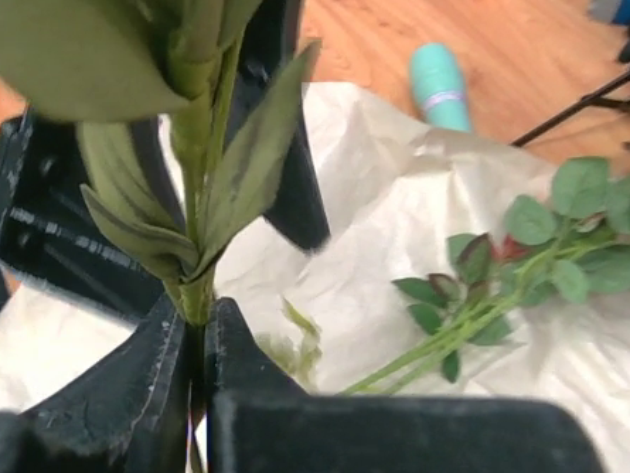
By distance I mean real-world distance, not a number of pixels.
| dist the point at (75, 201) to the point at (173, 102) | 10.2 cm |
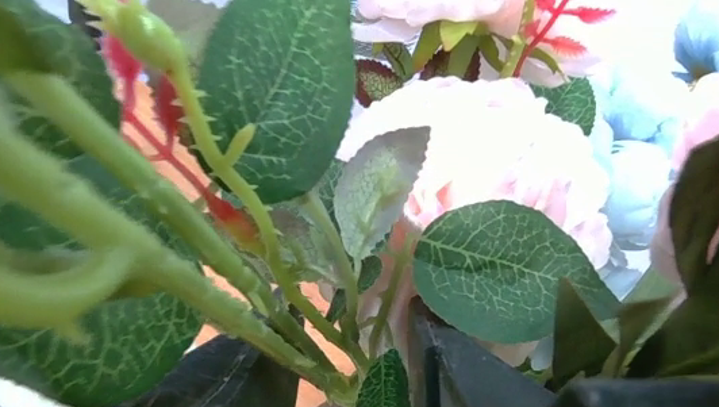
| dist the point at (353, 242) to the point at (562, 234) | 4.5 cm |
